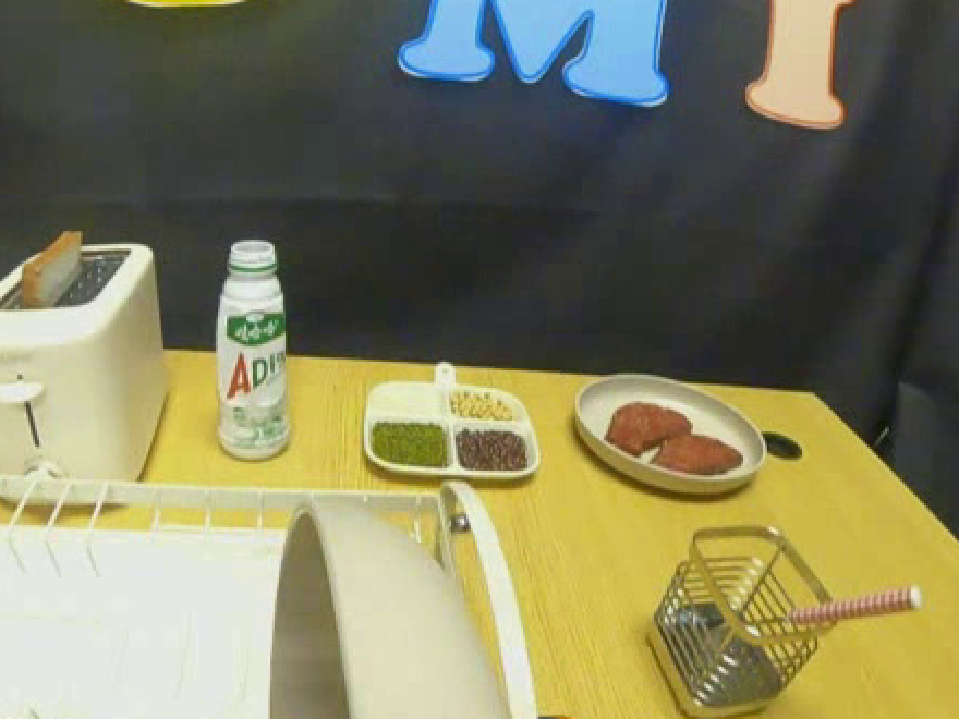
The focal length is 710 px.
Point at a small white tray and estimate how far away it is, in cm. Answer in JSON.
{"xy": [434, 401], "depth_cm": 69.6}
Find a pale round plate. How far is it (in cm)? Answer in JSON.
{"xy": [617, 391], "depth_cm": 74.3}
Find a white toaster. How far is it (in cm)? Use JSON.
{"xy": [66, 362], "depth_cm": 41.8}
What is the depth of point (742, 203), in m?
0.913
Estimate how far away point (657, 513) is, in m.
0.584
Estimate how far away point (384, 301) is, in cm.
86.2
